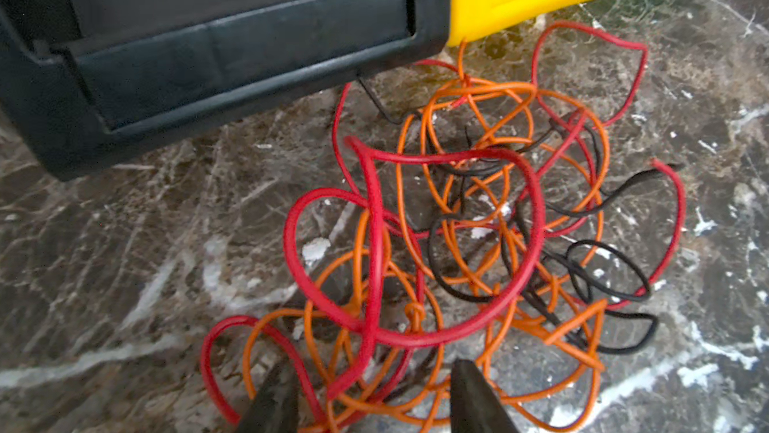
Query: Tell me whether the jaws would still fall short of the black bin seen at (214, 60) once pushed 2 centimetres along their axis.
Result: yes
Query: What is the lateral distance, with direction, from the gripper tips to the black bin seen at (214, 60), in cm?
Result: 4.0 centimetres left
